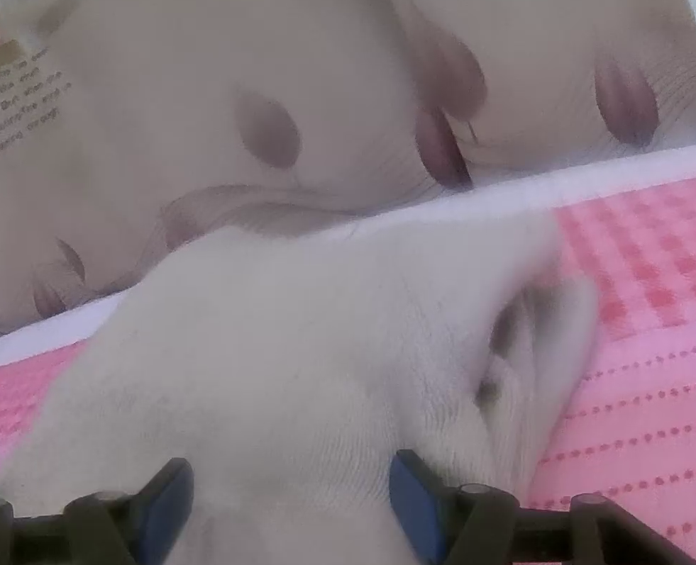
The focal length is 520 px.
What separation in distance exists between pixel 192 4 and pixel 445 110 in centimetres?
23.1

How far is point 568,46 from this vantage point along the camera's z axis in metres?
0.346

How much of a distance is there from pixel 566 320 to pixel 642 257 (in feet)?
0.284

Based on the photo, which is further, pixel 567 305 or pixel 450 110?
pixel 450 110

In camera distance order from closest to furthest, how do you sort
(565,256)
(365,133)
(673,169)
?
(565,256) → (673,169) → (365,133)

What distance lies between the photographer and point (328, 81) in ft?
1.362

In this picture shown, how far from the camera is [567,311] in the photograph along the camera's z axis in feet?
0.677

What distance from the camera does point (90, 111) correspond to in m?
0.463

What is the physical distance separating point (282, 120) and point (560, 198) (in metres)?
0.238

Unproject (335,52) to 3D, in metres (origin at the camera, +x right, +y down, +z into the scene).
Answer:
(-0.006, -0.187, 0.401)

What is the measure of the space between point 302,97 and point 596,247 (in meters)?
0.269

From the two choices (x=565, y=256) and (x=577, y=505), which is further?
(x=565, y=256)

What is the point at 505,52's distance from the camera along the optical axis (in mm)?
350

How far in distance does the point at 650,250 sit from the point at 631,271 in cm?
2.3

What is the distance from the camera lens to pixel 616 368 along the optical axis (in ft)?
0.621

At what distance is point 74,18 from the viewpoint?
0.415 m

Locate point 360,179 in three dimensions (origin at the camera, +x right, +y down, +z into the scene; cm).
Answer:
(1.2, -8.9, 45.3)

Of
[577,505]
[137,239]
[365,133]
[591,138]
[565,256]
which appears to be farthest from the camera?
[137,239]

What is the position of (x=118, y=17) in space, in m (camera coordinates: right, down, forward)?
(-0.202, -0.253, 0.412)

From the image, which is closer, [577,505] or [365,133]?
[577,505]

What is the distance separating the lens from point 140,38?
42.1cm

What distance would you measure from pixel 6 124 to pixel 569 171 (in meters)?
0.517

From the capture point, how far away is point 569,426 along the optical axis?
17.3cm
